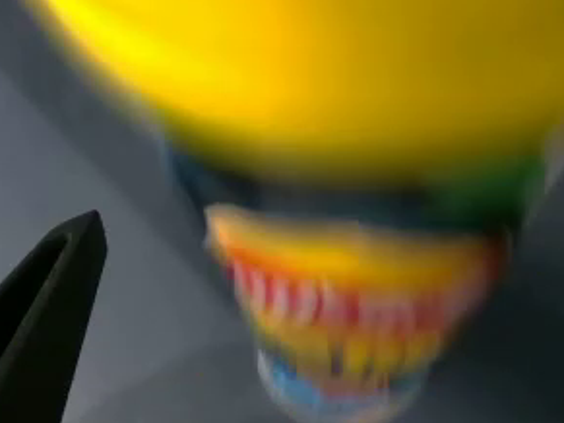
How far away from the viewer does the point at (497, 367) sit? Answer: About 23.5 cm from the camera.
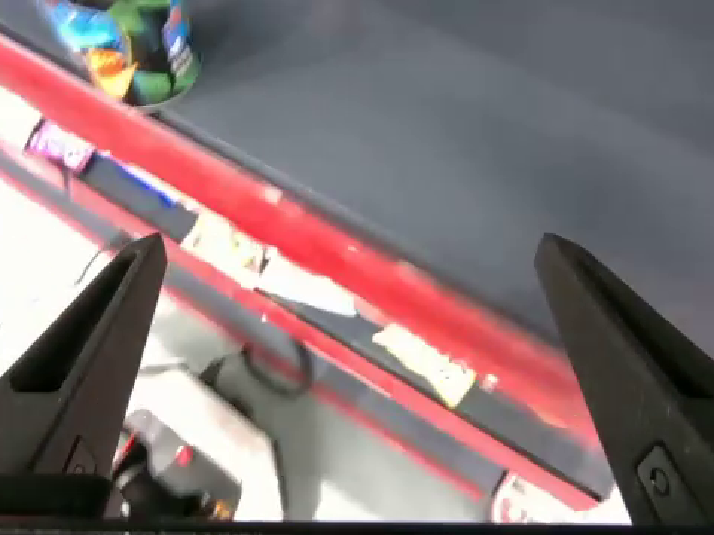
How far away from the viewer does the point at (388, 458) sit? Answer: About 106.1 cm from the camera.
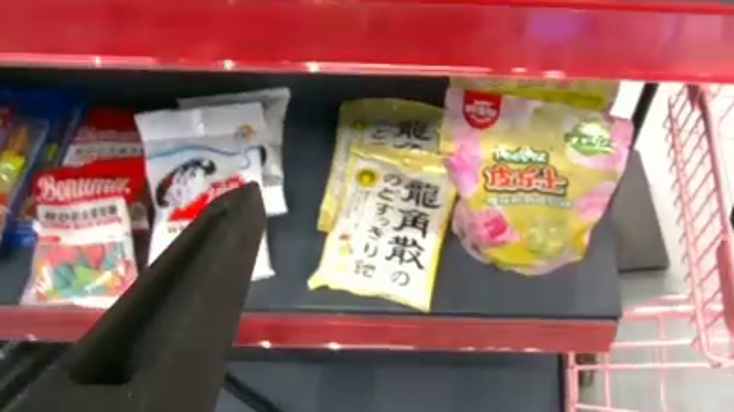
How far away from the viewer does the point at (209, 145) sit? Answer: About 73.5 cm from the camera.
